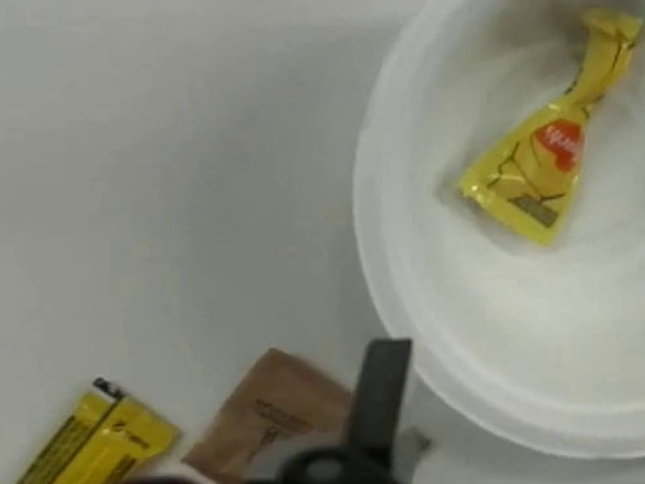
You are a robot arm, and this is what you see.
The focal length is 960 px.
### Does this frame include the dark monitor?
No.

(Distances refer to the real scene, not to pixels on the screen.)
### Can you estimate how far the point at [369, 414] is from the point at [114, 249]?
0.184 meters.

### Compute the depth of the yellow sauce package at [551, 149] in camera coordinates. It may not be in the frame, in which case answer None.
0.289 meters.

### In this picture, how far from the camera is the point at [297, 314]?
0.309 meters.

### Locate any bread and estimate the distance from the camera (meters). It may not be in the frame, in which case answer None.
None

